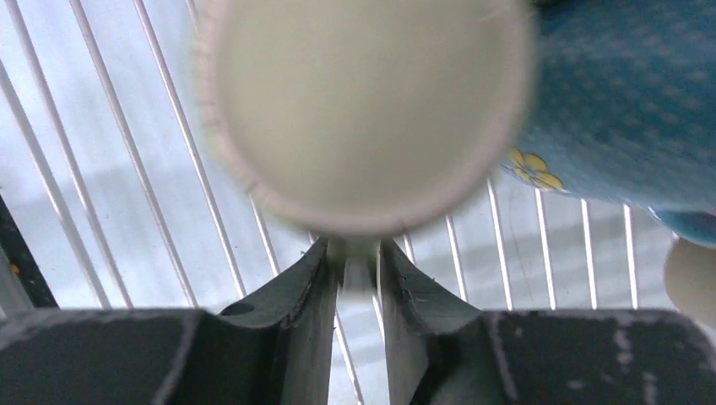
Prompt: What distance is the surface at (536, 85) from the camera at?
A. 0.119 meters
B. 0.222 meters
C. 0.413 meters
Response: A. 0.119 meters

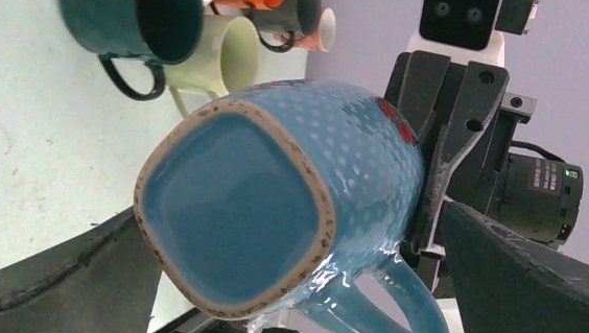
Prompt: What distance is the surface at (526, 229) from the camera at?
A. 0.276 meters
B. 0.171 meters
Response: A. 0.276 meters

